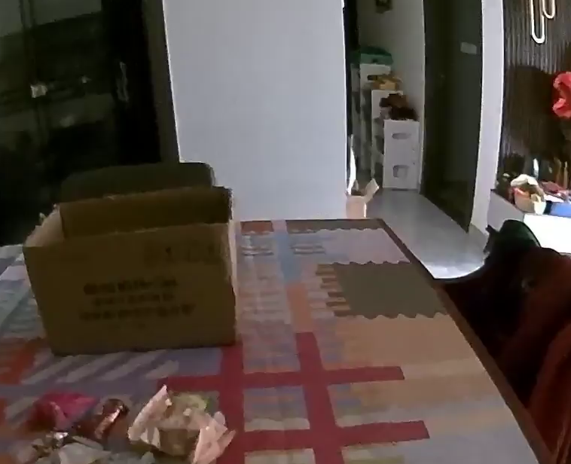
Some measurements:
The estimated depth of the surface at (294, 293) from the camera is 64.8 centimetres.
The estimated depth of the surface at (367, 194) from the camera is 226.8 centimetres.
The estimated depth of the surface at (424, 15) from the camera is 332.3 centimetres.
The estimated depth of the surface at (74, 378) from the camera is 46.7 centimetres.
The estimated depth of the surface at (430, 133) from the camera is 366.5 centimetres.
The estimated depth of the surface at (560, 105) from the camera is 233.3 centimetres.
